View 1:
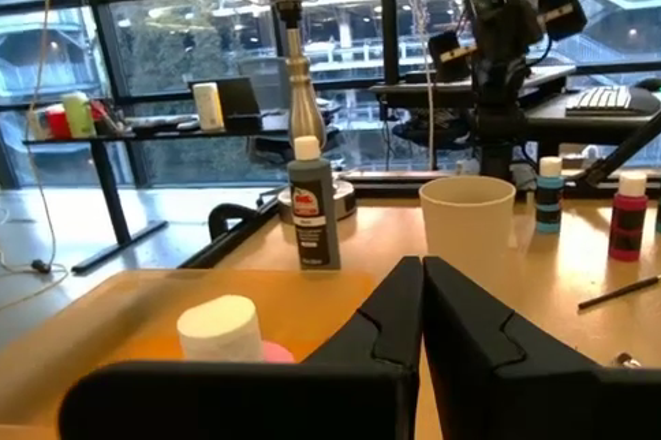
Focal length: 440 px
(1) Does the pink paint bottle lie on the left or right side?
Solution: right
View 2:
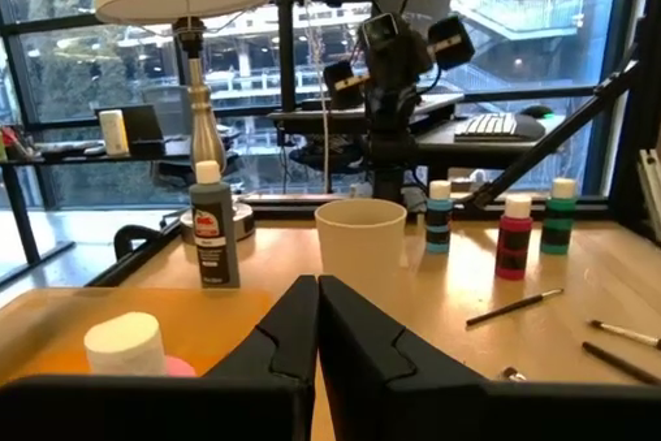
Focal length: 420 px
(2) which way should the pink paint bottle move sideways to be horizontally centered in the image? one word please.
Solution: left
